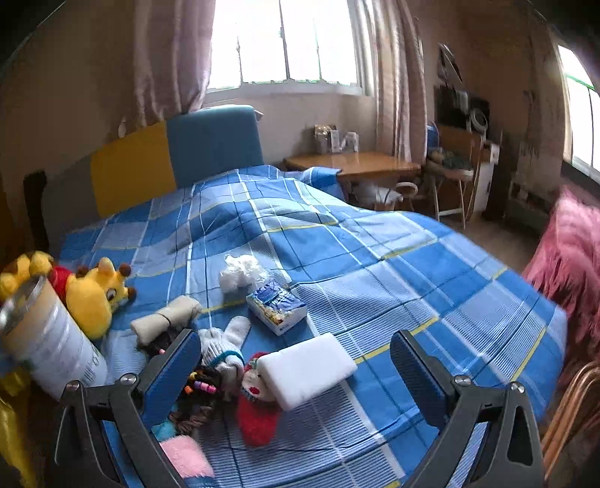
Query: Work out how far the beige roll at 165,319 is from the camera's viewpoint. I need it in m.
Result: 0.244 metres
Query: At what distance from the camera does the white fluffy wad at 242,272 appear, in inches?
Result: 13.6 inches
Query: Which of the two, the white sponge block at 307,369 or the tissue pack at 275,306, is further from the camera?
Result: the tissue pack
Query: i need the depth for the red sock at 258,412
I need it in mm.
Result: 178 millimetres
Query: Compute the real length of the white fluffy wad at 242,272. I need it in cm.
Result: 7.5 centimetres
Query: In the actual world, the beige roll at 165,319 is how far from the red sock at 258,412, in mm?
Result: 157 millimetres
